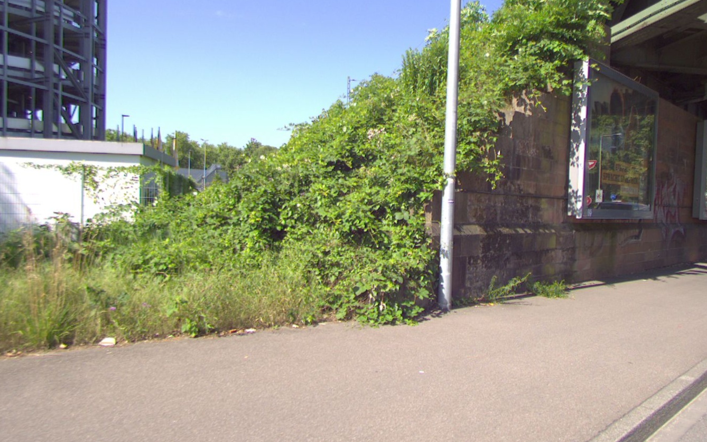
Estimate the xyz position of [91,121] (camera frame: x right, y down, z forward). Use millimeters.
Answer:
(-20892, -7673, 42034)

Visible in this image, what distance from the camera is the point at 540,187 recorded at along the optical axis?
887 cm

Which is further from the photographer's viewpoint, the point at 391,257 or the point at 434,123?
the point at 434,123

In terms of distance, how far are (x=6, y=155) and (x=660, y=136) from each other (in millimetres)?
15193

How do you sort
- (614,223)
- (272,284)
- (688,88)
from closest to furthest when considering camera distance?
(272,284) → (614,223) → (688,88)

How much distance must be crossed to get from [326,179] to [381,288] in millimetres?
2556

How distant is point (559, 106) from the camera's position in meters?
9.18

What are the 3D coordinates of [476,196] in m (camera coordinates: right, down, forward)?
(1.78, -0.34, 7.55)

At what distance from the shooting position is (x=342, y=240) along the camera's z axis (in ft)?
23.9

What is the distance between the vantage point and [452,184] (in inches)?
285

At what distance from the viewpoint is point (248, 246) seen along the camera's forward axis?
290 inches

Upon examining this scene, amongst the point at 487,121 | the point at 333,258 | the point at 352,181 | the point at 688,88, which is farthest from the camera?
the point at 688,88

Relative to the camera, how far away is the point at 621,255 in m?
11.3

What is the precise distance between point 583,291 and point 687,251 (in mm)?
8175

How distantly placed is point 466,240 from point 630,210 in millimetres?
5459

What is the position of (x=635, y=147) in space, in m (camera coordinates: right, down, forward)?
(5.96, -1.50, 10.98)

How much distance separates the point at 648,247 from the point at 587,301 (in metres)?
5.84

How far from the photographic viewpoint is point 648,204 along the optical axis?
456 inches

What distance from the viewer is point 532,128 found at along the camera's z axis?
862 centimetres

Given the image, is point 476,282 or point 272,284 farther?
point 476,282

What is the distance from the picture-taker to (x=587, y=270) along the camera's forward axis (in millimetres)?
10138

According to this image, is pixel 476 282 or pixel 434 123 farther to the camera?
pixel 434 123

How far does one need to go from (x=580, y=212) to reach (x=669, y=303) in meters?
2.14
